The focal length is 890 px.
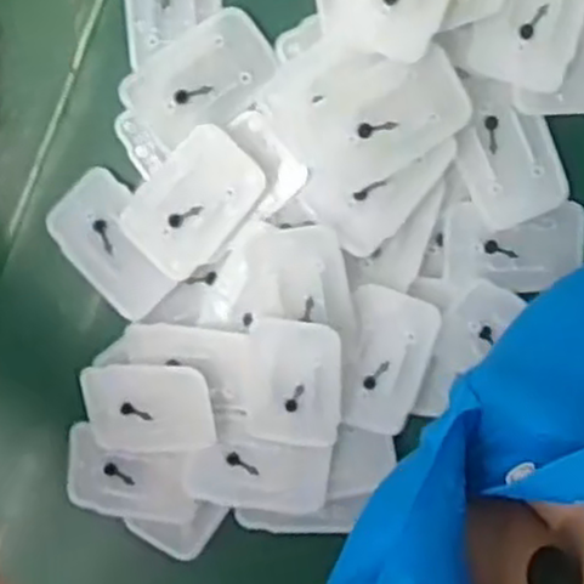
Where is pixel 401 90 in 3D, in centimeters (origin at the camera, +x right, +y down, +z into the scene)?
(4.7, -8.7, 37.9)

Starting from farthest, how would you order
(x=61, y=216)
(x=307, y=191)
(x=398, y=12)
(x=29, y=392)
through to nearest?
1. (x=29, y=392)
2. (x=61, y=216)
3. (x=307, y=191)
4. (x=398, y=12)

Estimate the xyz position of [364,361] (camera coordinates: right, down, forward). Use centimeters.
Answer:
(3.5, 3.2, 42.4)

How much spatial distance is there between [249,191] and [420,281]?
0.294 feet

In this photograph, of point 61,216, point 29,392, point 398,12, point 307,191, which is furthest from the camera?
point 29,392

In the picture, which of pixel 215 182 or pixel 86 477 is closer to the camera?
pixel 215 182

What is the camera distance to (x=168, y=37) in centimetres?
42.0

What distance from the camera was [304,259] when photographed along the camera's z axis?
1.328 ft

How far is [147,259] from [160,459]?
98 millimetres

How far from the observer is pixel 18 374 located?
49.0 cm

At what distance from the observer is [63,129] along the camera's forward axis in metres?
0.444

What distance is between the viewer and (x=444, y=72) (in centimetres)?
37.9

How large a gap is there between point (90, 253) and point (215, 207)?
7.0 cm

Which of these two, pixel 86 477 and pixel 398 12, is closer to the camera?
pixel 398 12

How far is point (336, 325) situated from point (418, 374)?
0.150 ft

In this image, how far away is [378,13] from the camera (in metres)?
0.368

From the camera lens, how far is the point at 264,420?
43.4cm

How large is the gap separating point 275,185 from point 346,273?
5.2 centimetres

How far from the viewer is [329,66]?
0.386 meters

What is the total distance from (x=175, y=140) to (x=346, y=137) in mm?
82

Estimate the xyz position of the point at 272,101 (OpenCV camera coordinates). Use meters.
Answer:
(-0.009, -0.086, 0.400)

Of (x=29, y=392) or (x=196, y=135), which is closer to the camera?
(x=196, y=135)

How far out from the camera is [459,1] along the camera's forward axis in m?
0.371
